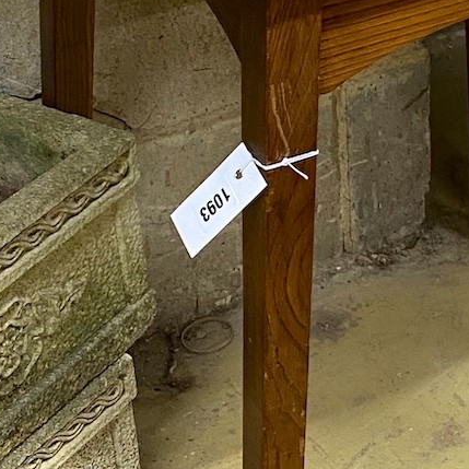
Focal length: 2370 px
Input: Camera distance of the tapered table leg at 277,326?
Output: ~4.8 feet
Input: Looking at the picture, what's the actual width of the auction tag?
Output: ~0.1 feet
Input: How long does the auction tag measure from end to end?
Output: ~0.2 feet
